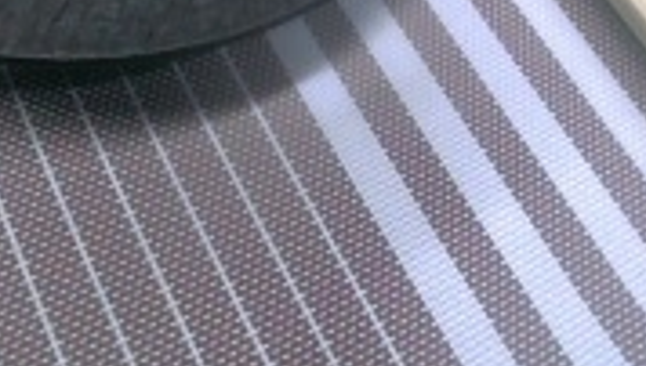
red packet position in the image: Not visible
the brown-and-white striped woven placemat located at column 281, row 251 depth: 185 mm
